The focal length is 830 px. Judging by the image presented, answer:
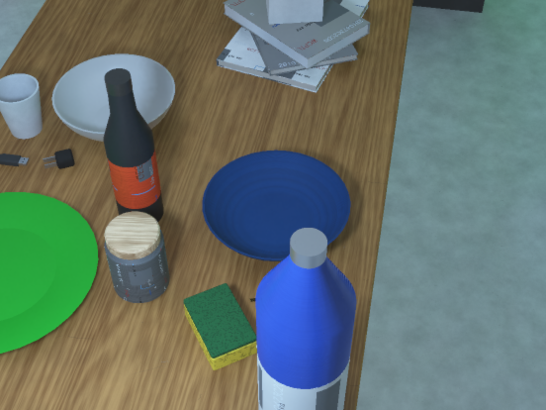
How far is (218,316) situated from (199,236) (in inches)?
6.05

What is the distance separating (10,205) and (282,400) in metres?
0.512

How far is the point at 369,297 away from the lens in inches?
39.79

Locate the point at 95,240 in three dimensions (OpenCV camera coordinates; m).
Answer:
(-0.226, 0.045, 1.051)

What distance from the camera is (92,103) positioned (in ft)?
4.069

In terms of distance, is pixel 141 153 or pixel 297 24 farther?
pixel 297 24

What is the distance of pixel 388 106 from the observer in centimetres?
124.5

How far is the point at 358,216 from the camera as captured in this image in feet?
3.604

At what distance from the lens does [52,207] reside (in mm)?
1091

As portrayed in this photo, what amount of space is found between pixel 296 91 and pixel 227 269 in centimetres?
35.6

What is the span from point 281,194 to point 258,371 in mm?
369

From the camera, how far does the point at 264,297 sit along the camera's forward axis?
71.0 centimetres

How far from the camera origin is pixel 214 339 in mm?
933

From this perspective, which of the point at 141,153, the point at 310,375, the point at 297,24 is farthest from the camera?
the point at 297,24

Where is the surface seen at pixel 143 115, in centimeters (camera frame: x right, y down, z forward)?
(-19.2, -13.3, 122.7)

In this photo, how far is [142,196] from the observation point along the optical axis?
1040 millimetres

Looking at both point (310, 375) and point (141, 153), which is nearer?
point (310, 375)
